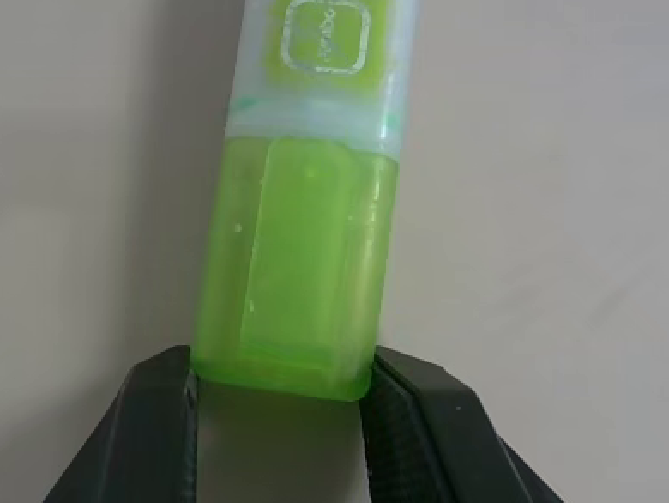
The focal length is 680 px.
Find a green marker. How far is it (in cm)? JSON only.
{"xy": [309, 172], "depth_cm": 8.3}
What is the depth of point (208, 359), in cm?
8.4
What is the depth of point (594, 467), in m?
0.10
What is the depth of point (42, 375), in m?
0.10
